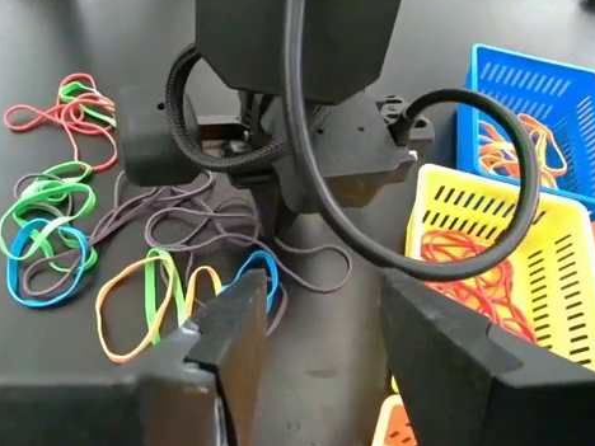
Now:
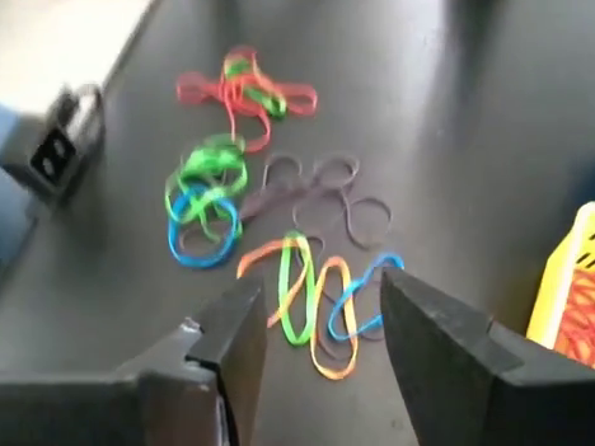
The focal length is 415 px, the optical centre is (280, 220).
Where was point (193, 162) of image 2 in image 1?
[30, 191]
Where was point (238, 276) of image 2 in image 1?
[97, 305]
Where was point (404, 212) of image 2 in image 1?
hidden
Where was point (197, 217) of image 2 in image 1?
[41, 251]
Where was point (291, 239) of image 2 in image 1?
[154, 256]
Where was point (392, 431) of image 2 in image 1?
[288, 432]
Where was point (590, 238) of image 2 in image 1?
[435, 197]
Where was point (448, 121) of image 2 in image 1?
hidden
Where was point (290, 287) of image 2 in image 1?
[158, 306]
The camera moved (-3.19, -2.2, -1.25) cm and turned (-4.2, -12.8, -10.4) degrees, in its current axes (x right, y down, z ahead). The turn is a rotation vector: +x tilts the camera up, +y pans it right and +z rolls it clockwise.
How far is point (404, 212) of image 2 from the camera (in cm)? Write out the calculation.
Match in image 1: hidden, so can't triangulate
Estimated depth: about 32.3 cm
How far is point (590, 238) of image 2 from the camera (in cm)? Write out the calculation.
Match in image 1: (435, 197)
Lens distortion: small
Corrected for the turn = (435, 197) rotated by (4.2, 12.8, 10.4) degrees = (558, 203)
Shift in y = 203 - 238 = -35 px
Pixels from centre = 203 - 220 = -17 px
Depth = (focal length * move down - pixels from centre * move ahead) / shift = (415 * (-2.2) - (-17) * (-1.25)) / (-35) = (-913 - 21.25) / (-35) = -934.25 / (-35) = 26.7 cm
